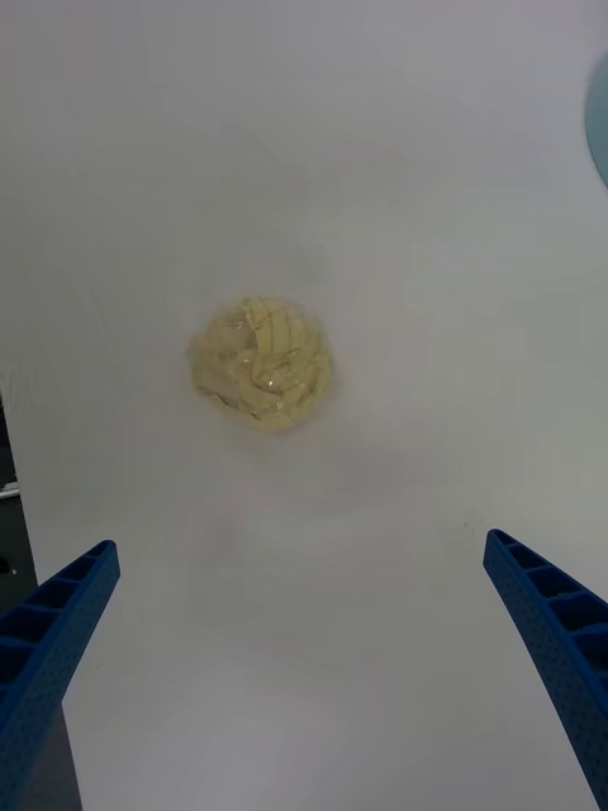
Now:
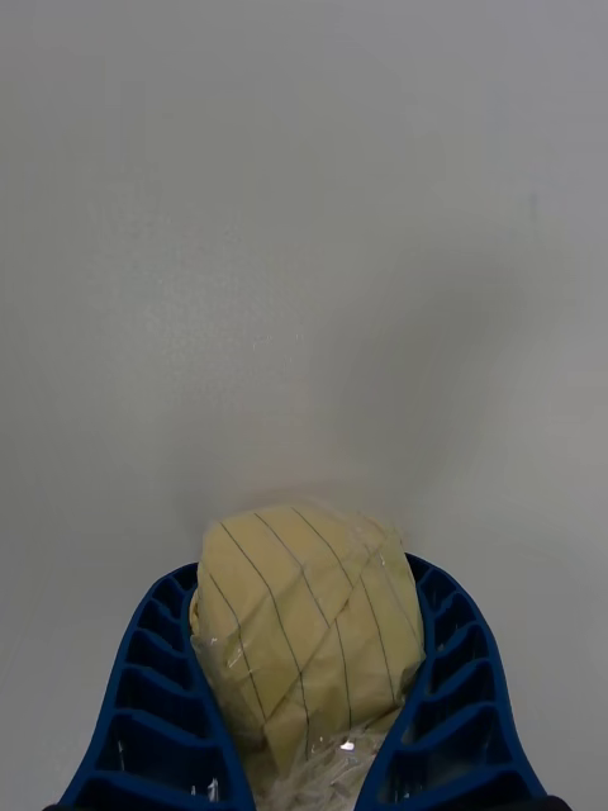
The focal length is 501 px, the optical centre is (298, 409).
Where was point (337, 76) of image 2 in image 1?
[295, 146]
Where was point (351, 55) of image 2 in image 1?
[301, 138]
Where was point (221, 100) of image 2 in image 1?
[241, 154]
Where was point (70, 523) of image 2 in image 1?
[152, 350]
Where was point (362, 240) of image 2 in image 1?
[306, 217]
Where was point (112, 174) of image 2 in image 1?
[188, 182]
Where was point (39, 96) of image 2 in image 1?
[157, 148]
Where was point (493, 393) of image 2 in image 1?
[372, 293]
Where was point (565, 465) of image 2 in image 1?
[411, 331]
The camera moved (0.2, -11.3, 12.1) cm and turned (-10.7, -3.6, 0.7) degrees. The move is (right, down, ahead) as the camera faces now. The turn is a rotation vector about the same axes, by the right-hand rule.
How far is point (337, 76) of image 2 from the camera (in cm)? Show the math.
In image 1: (295, 146)
Lens distortion: small
Corrected for the turn = (295, 146) rotated by (10.7, 3.6, -0.7) degrees = (324, 11)
Shift in y = 11 − 76 = -65 px
Pixels from centre = 11 − 409 = -398 px
Depth = (focal length × move down − pixels from centre × move ahead) ÷ shift = (501 × (-11.3) − (-398) × 12.1) ÷ (-65) = (-5661.3 − (-4815.8)) ÷ (-65) = -845.5 ÷ (-65) = 13.0 cm
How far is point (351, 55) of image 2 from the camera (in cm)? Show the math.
In image 1: (301, 138)
Lens distortion: too large to triangulate
Estimated depth ≈ 12.9 cm
